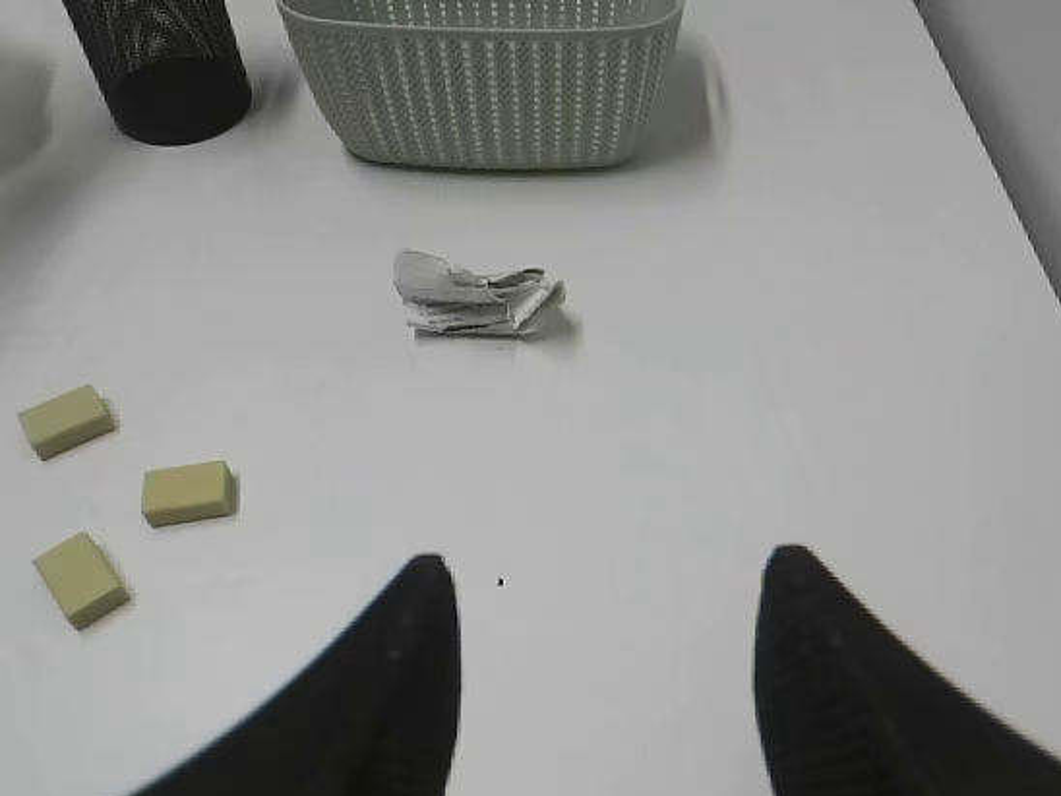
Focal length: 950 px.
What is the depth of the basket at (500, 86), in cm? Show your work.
Actual size ≈ 17.3 cm
Opposite edges: (310, 85), (659, 85)
Size in the image = 659 − 310 = 349 px
Depth = focal length × actual size ÷ size in the image = 950 × 17.3 ÷ 349 = 47.1 cm
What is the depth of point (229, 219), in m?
0.49
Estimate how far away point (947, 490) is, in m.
0.40
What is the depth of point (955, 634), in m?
0.36
